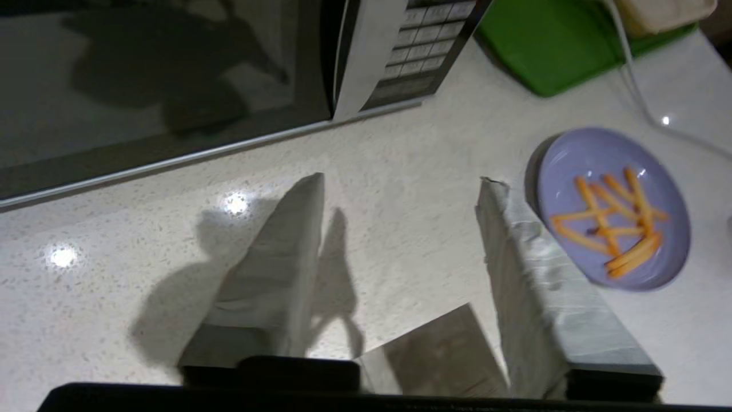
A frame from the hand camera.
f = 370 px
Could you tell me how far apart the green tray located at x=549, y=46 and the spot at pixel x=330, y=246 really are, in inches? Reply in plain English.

Taking depth into account, the green tray located at x=549, y=46 and the spot at pixel x=330, y=246 are 15.9in apart.

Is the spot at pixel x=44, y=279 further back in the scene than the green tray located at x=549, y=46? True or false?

False.

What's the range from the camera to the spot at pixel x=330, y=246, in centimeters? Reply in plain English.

The distance from the camera to the spot at pixel x=330, y=246 is 35.1cm.

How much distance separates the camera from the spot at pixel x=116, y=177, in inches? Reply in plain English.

Along the camera's viewing axis, the spot at pixel x=116, y=177 is 12.2in out.

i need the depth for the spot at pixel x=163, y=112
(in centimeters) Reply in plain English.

The spot at pixel x=163, y=112 has a depth from the camera of 25.7cm.

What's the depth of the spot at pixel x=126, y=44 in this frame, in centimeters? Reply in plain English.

The camera is separated from the spot at pixel x=126, y=44 by 19.5cm.

